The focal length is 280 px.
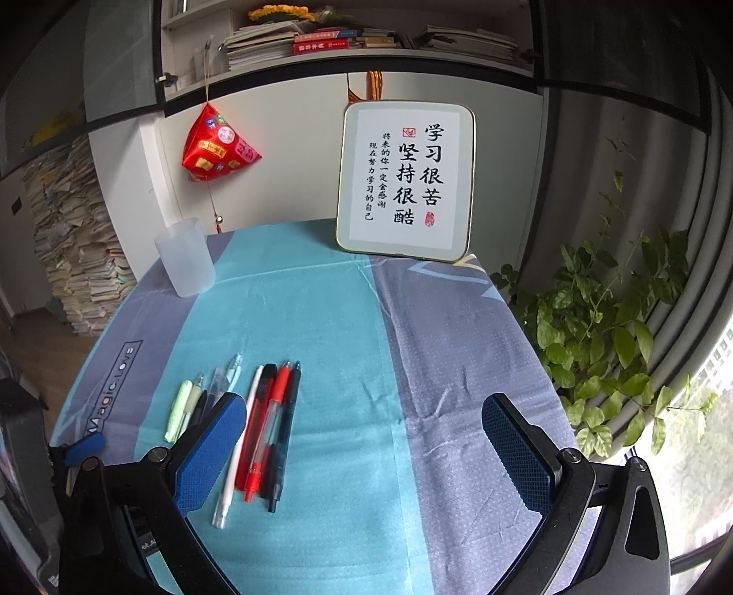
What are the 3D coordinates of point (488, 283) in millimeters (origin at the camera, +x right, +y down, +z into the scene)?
(160, -37, 337)

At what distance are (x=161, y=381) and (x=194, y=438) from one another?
23.8cm

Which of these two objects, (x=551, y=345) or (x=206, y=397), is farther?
(x=551, y=345)

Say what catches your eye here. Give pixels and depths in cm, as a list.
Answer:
- pens (257,421): 20.8 cm

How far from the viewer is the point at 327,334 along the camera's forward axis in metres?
0.29

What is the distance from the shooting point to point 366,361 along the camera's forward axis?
260 mm

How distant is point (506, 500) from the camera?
0.493 feet

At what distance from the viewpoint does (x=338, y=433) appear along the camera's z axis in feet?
0.67

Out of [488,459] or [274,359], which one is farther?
[274,359]

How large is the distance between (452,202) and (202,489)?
1.290 ft

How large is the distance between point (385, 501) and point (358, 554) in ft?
0.14

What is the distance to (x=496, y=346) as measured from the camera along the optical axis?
0.26 m

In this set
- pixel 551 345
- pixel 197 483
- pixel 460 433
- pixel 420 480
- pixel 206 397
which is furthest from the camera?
pixel 551 345

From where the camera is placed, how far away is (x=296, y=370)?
246 mm

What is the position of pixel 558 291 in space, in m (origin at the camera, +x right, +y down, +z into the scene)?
(0.361, -0.040, 0.435)

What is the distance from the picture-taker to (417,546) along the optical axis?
0.14 metres

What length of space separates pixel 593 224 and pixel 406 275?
0.56 meters

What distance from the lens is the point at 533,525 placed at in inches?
5.12
